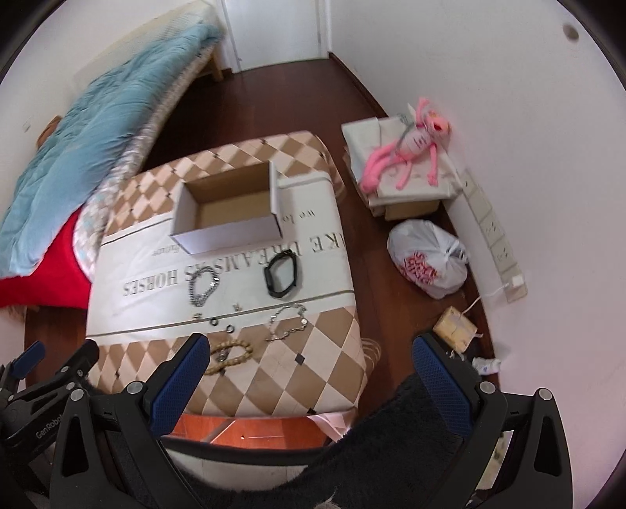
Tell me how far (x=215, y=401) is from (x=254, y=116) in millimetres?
1535

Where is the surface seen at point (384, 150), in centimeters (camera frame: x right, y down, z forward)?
(27.0, -42.8, 78.8)

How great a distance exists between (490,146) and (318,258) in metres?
0.60

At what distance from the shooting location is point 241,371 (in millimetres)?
320

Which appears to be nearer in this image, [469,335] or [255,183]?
[255,183]

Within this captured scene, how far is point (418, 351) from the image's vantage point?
0.10 metres

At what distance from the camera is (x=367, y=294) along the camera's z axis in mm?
808

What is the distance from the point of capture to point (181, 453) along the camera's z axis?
27.6 cm

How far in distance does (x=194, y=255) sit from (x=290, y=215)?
190 millimetres

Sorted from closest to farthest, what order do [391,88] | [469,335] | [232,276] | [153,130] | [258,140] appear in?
[232,276] → [258,140] → [469,335] → [153,130] → [391,88]

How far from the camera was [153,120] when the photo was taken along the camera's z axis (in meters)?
0.69

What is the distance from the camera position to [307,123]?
48.02 inches

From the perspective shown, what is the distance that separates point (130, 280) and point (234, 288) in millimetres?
246

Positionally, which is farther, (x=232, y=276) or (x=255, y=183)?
(x=255, y=183)

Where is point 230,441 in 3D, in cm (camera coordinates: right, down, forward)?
(-26.9, 58.9, 62.0)

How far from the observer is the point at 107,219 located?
496mm

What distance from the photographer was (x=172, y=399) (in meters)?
0.07

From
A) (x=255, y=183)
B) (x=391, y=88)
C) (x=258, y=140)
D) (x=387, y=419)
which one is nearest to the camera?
(x=387, y=419)

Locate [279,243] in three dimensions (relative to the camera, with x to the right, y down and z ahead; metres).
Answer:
(-0.053, -0.038, 0.399)

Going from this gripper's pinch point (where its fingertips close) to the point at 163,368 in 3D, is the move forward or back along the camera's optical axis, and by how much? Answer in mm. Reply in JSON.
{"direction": "back", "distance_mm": 55}

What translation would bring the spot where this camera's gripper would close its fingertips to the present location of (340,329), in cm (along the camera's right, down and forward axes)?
(4.2, 5.4, 20.8)

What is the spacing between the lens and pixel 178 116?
1.42 metres

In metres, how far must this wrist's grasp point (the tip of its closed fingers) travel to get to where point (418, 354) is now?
0.06

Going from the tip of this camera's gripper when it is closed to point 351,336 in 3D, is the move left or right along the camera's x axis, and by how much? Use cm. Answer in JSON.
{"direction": "right", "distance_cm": 5.7}

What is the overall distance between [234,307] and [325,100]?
5.040ft

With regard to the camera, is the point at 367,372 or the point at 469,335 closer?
the point at 367,372

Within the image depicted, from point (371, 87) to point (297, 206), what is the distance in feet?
4.28
